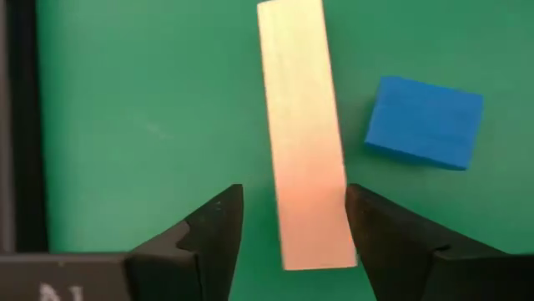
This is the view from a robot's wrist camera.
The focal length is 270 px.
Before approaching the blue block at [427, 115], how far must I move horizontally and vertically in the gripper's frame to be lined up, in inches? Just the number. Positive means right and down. 2.1, -1.3
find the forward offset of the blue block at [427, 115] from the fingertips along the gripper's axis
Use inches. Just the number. 0.4
